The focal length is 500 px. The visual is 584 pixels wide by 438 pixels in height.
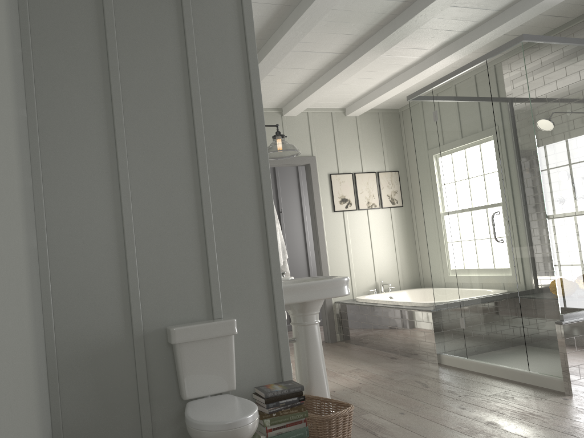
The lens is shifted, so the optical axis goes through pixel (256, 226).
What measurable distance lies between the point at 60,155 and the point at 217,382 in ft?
4.29

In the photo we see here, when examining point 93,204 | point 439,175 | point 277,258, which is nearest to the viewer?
point 93,204

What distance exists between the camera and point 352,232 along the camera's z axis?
20.0ft

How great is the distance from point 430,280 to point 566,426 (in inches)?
140

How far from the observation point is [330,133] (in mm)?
6112

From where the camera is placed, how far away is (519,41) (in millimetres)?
3380

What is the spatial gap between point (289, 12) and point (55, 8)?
1749 millimetres

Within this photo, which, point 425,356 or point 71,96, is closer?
point 71,96

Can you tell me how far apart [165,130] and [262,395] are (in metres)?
1.40

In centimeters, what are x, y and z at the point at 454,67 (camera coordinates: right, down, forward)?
(201, -162, 511)

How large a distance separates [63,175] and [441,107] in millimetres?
3070

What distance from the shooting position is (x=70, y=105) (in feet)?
7.89

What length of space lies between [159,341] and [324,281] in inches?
40.6

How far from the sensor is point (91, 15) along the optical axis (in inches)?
97.7

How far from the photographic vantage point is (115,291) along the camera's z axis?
7.86ft

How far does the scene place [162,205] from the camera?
251 centimetres

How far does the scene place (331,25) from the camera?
3.87 meters

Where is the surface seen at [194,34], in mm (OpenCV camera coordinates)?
(-327, -1011, 2649)

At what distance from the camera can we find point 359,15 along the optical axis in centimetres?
375

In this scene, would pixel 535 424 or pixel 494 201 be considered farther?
pixel 494 201

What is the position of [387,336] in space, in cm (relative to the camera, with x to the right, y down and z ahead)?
(129, 109, 498)

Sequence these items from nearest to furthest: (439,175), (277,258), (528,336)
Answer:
(277,258)
(528,336)
(439,175)

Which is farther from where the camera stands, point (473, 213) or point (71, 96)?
point (473, 213)
